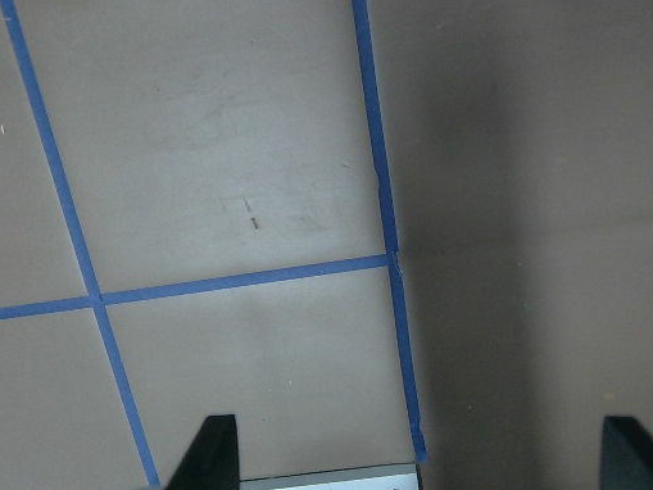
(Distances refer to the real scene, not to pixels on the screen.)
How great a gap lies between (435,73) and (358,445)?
318mm

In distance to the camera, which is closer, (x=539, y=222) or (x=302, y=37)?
(x=302, y=37)

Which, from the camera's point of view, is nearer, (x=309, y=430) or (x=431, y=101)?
(x=431, y=101)

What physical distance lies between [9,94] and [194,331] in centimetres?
22.3

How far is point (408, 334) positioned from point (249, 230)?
15.3 cm

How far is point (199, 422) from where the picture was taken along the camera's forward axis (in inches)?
20.48

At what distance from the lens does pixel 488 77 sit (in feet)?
1.370

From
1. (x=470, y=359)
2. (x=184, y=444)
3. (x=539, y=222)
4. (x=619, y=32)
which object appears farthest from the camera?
(x=184, y=444)

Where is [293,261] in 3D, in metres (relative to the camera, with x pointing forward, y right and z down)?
(0.469, -0.026, 0.013)

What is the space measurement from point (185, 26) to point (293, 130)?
0.102m

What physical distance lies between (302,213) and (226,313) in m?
0.105

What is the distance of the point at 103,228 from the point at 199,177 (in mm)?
87

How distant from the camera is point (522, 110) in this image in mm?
423

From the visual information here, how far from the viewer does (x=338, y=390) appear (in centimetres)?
50.4

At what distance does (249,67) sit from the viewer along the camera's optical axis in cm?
42.5

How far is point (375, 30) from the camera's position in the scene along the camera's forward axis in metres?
0.412

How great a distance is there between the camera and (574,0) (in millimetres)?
398

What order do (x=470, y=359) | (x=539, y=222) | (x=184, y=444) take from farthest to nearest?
(x=184, y=444) → (x=470, y=359) → (x=539, y=222)

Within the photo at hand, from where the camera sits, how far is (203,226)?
46.4 cm

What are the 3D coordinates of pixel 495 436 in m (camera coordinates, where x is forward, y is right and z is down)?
(0.510, 0.147, 0.166)

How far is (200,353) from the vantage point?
499mm

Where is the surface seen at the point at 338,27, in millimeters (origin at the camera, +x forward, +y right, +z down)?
(413, 8, -151)

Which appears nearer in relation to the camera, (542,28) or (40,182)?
(542,28)
